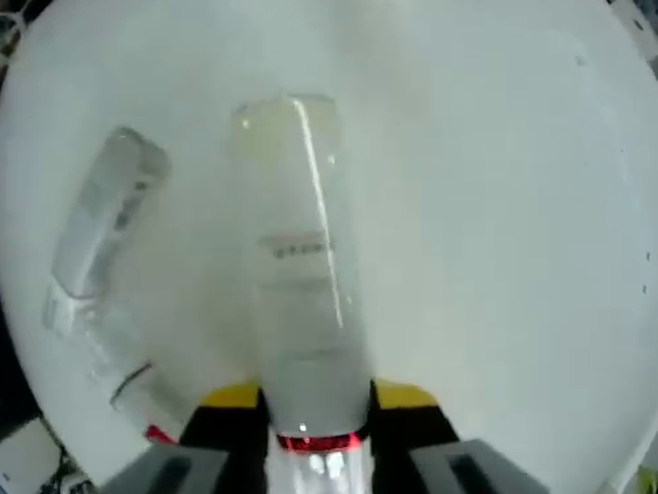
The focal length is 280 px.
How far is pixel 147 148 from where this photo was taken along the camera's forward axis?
0.323 ft

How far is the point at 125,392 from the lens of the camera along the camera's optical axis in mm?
86

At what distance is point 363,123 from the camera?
0.115 metres

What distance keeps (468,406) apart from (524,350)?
4.6 centimetres

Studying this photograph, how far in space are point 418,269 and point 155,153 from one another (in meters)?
0.134

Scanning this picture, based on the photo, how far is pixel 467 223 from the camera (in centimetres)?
11.8

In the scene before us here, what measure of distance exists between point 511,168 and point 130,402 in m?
0.223

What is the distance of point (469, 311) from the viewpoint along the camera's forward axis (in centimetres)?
11.9

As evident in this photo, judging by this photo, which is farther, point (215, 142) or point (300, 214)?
point (215, 142)

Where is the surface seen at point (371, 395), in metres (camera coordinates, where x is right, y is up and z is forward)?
(0.016, -0.053, 0.087)

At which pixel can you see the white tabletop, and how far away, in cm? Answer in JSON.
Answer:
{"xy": [514, 185], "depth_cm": 11.9}

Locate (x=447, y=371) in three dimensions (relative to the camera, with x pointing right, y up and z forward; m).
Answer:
(0.061, -0.062, 0.119)

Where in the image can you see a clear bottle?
(298, 264)

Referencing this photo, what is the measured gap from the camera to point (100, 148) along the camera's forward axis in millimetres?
110

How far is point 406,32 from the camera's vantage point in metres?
0.115

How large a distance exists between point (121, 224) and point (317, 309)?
10.0 cm

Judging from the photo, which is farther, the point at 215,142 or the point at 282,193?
the point at 215,142

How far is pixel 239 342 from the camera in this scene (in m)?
0.113
